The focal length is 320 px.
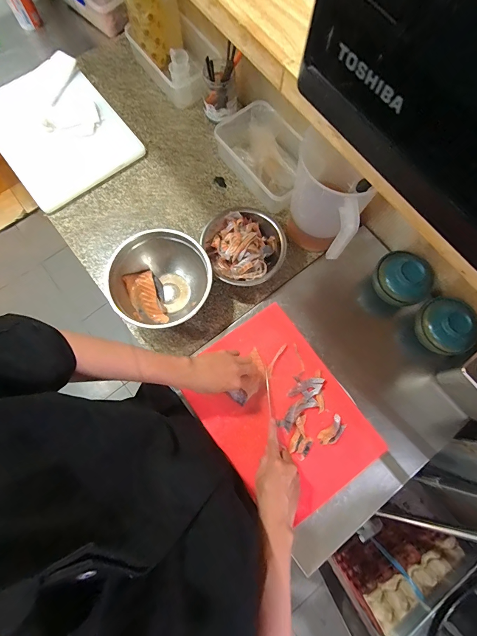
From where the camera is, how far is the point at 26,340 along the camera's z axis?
0.395 metres

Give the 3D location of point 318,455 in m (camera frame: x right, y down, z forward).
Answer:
(0.160, 0.275, 0.633)

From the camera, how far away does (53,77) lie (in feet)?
2.899

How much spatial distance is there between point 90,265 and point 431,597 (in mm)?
1023

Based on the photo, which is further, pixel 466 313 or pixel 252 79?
pixel 252 79

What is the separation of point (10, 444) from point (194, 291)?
0.516 meters

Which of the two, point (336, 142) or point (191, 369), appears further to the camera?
point (191, 369)

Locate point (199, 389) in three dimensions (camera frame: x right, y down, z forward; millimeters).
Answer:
(-69, 126, 563)

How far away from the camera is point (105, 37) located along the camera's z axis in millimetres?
988

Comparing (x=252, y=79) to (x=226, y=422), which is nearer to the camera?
(x=226, y=422)

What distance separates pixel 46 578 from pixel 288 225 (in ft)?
2.490

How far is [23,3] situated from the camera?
995mm

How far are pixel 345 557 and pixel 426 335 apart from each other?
36.56 inches

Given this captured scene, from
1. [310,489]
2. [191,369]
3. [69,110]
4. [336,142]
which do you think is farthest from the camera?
[69,110]

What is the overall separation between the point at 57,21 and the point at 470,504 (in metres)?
2.149

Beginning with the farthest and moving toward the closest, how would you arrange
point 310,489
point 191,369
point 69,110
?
point 69,110, point 310,489, point 191,369

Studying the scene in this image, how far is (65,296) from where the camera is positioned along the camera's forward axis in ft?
5.908

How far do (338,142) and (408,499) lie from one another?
1.561 meters

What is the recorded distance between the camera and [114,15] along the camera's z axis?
0.955m

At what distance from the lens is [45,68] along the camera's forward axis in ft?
2.934

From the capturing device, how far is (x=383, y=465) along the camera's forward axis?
2.150 ft

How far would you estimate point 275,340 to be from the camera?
0.690 m

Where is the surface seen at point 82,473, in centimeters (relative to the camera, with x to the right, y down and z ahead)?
(-14.6, 14.5, 29.7)
